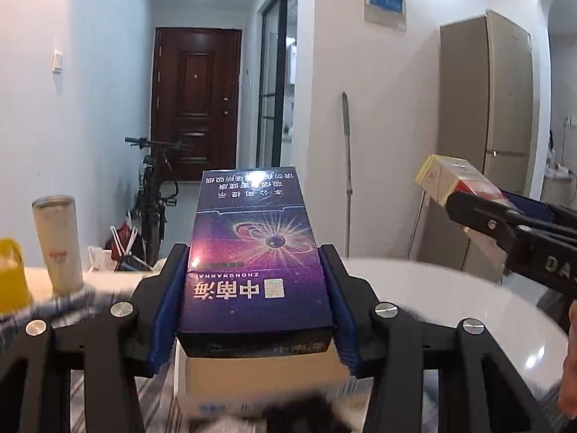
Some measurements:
(1) A helper must lay a rope straight from the camera to one object. Which requires the shortest rope, the purple cigarette pack or the tall pale cylindrical tumbler?
Solution: the purple cigarette pack
(2) Suppose the tall pale cylindrical tumbler is to be moved into the purple cigarette pack's column of the photo. Is the needed shift toward the right?
Solution: yes
(3) If the lens is focused on the tall pale cylindrical tumbler, should I tell the photographer to turn the focus farther or nearer to sharpen the purple cigarette pack?
Solution: nearer
(4) Suppose the photo fades out column by column, beginning on the left. Is the tall pale cylindrical tumbler gone before the middle of the picture?
Solution: yes
